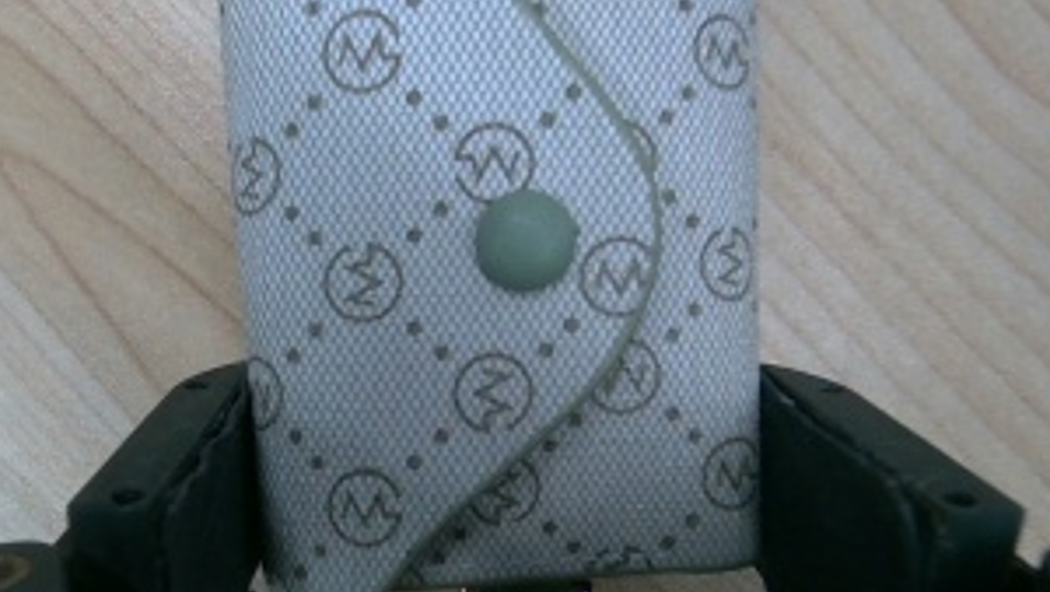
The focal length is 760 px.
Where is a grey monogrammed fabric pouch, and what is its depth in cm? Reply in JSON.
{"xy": [509, 429], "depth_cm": 7.3}
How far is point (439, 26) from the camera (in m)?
0.069
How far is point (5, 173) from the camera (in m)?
0.104
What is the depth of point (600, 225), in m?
0.071
